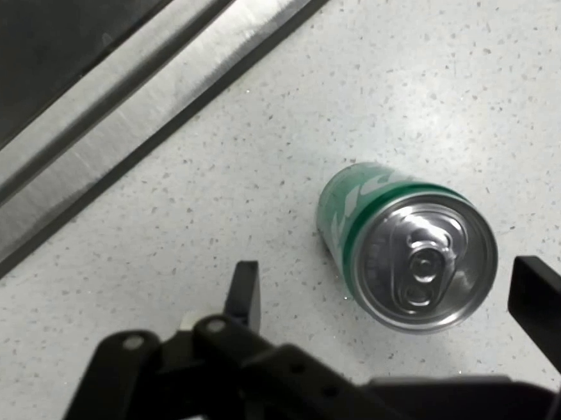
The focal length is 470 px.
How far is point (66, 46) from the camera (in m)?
0.356
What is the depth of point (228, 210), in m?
0.273
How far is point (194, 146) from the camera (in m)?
0.263
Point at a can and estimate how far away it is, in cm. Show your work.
Pixel: (408, 236)
Edges: (378, 319), (426, 182)
Size in pixels = √((426 − 378)² + (319 − 182)²) = 145 px
True size ≈ 5.7 cm
Distance = focal length × true size / size in pixels = 470 × 5.7 / 145 = 18.5 cm
